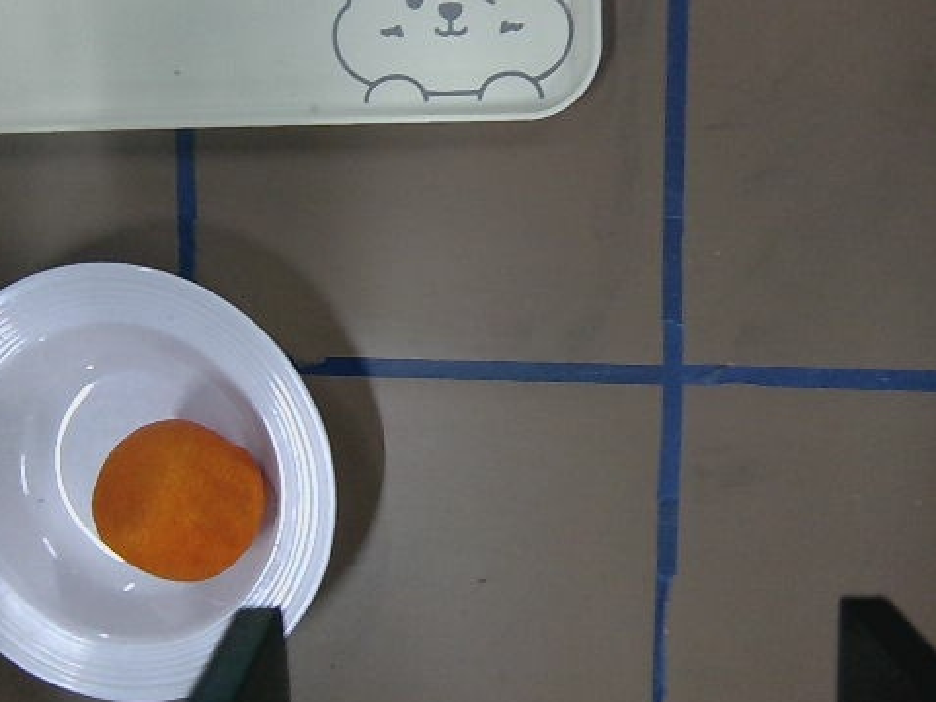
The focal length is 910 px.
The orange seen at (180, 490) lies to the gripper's left.
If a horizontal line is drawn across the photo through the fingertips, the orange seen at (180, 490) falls above it.
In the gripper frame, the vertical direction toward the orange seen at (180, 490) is down.
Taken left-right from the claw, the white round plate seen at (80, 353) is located 21.9cm to the left.
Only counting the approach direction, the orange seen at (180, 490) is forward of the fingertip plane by 27.1cm.
